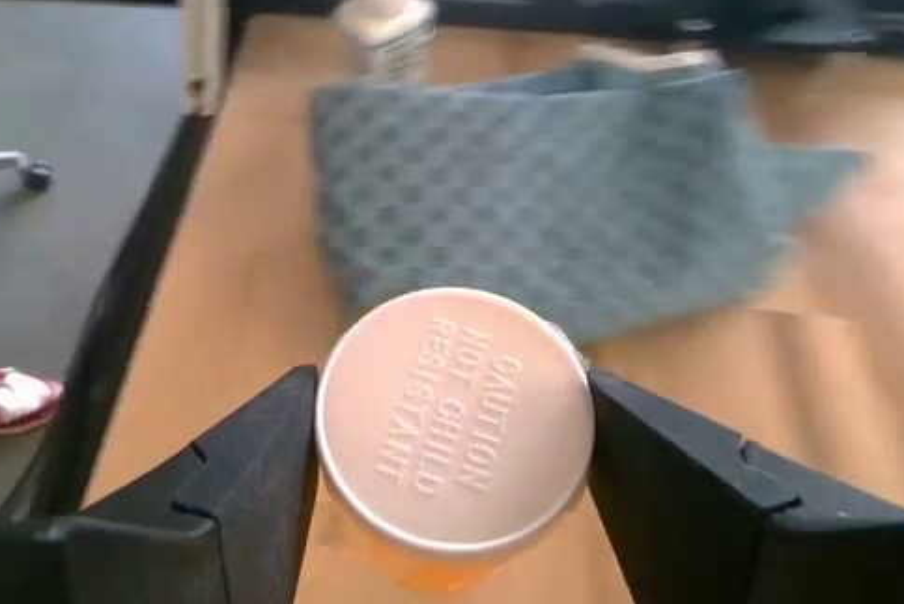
**Question:** First claim: the amber pill bottle at (456, 438) is closer to the camera than the white bottle at (389, 2). Second claim: the white bottle at (389, 2) is closer to the camera than the amber pill bottle at (456, 438). Which should be accepted, the second claim or the first claim?
**Answer:** The first claim

**Question:** Which of the white bottle at (389, 2) or the amber pill bottle at (456, 438) could the wrist camera touch with a longer straight move?
**Answer:** The white bottle

**Question:** If you crop this photo a little at a time from the bottom edge, which of the white bottle at (389, 2) or the amber pill bottle at (456, 438) gets cut off first?
**Answer:** The amber pill bottle

